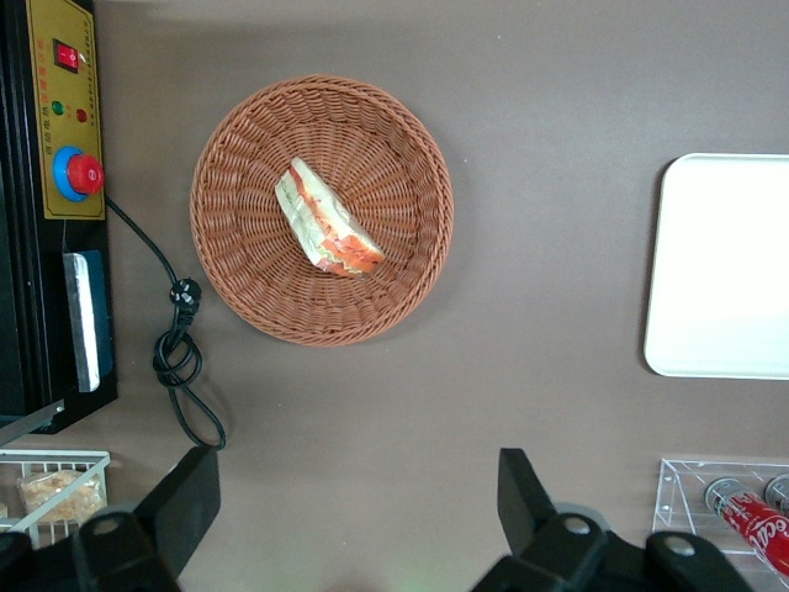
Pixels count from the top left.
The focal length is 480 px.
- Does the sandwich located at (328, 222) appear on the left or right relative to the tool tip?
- Hmm, left.
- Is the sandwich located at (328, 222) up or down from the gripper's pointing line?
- You'd move up.
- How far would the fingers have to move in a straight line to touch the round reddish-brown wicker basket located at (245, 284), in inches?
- Looks like 17.4 inches.
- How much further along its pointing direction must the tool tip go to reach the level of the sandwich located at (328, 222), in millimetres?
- That'd be 319 millimetres.
